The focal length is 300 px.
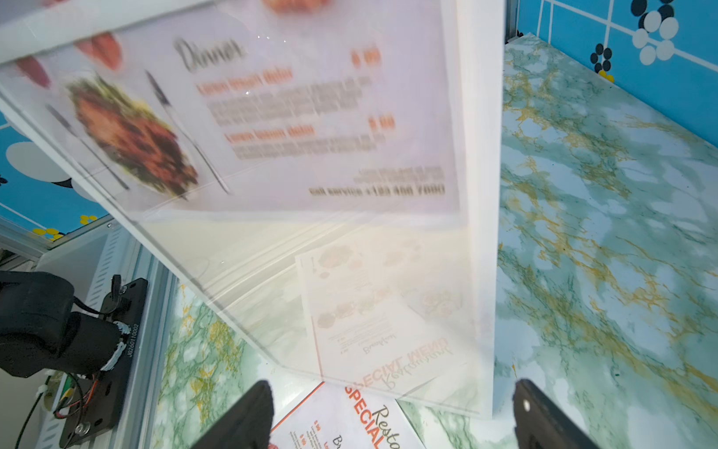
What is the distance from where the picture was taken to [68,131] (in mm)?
151

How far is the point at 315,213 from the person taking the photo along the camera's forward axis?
0.14 metres

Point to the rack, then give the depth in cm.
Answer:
(229, 263), 19.2 cm

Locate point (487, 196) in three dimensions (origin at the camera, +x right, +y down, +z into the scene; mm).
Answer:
(46, -9, 102)

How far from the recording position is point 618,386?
221mm

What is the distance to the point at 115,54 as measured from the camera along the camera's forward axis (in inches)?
4.56

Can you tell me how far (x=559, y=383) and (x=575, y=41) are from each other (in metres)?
0.46

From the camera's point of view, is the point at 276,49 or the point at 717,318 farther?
the point at 717,318

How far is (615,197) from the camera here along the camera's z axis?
0.30 meters

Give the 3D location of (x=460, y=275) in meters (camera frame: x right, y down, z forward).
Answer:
(0.048, 0.022, 0.133)

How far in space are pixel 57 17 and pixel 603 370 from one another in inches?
14.92

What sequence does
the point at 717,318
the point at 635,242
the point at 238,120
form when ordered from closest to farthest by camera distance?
the point at 238,120
the point at 717,318
the point at 635,242

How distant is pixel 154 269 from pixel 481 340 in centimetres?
53.2

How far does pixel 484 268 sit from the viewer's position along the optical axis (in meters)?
0.12

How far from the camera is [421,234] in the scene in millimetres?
125

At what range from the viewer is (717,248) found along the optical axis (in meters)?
0.24

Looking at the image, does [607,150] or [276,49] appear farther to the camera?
[607,150]

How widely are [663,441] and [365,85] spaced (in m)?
0.31
